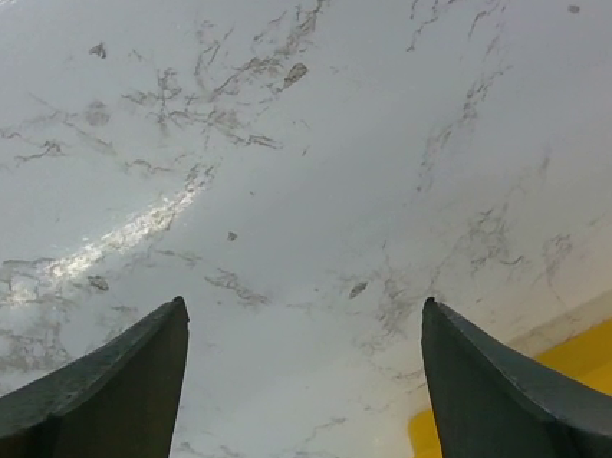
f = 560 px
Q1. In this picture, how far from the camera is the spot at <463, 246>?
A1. It's roughly 33.2cm from the lens.

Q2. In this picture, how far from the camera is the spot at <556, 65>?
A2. It's roughly 30.5cm from the lens.

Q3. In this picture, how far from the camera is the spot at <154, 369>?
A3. It's roughly 11.9cm from the lens.

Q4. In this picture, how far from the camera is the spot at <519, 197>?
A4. It's roughly 32.5cm from the lens.

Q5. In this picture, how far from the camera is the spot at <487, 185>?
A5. It's roughly 32.2cm from the lens.

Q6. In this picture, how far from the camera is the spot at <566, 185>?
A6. It's roughly 32.5cm from the lens.

